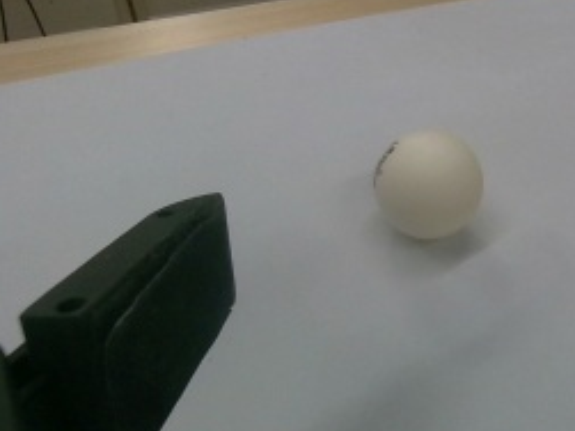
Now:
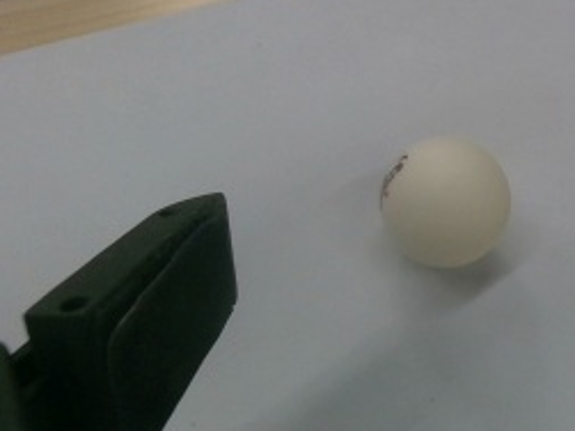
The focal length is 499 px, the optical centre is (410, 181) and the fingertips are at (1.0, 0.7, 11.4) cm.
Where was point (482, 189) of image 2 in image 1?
[461, 168]
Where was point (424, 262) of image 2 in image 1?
[410, 233]
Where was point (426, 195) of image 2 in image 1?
[413, 171]
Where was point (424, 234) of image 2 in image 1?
[412, 204]
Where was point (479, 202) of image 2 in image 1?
[459, 178]
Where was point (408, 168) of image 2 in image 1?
[399, 151]
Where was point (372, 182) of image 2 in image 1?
[364, 179]
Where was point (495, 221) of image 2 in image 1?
[472, 195]
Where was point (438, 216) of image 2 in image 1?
[424, 188]
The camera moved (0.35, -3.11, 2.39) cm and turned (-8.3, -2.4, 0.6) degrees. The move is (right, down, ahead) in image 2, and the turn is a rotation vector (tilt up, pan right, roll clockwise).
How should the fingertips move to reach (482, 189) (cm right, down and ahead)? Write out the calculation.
Same point in image 1: (461, 168)
Lens distortion: small
Corrected for the turn = (461, 168) rotated by (8.3, 2.4, -0.6) degrees = (483, 94)
Parallax in y = 94 - 189 = -95 px
Pixels from centre = 94 - 181 = -87 px
Depth = (focal length · move down - pixels from centre · move ahead) / parallax = (499 · (-3.11) - (-87) · 2.39) / (-95) = (-1551.89 - (-207.93)) / (-95) = -1343.96 / (-95) = 14.1 cm
Right of the camera = (x - centre x) · depth / focal length = (482 - 410) · 14.1 / 499 = 2.0 cm
Down from the camera = (y - centre y) · depth / focal length = (189 - 181) · 14.1 / 499 = 0.2 cm
From the fingertips = (right, down, depth) - fingertips = (2.0, 0.2, 14.1) - (1.0, 0.7, 11.4) = (1.0, -0.5, 2.7) cm
If I closed now, would that point be between the fingertips? no
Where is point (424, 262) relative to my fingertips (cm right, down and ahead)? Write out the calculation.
Same point in image 1: (410, 233)
Lens distortion: small
Corrected for the turn = (410, 233) rotated by (8.3, 2.4, -0.6) degrees = (431, 160)
Parallax in y = 160 - 262 = -102 px
Pixels from centre = 160 - 181 = -21 px
Depth = (focal length · move down - pixels from centre · move ahead) / parallax = (499 · (-3.11) - (-21) · 2.39) / (-102) = (-1551.89 - (-50.19)) / (-102) = -1501.7 / (-102) = 14.7 cm
Right of the camera = (x - centre x) · depth / focal length = (424 - 410) · 14.7 / 499 = 0.4 cm
Down from the camera = (y - centre y) · depth / focal length = (262 - 181) · 14.7 / 499 = 2.4 cm
From the fingertips = (right, down, depth) - fingertips = (0.4, 2.4, 14.7) - (1.0, 0.7, 11.4) = (-0.6, 1.7, 3.3) cm
If I closed now, would that point be between the fingertips? no
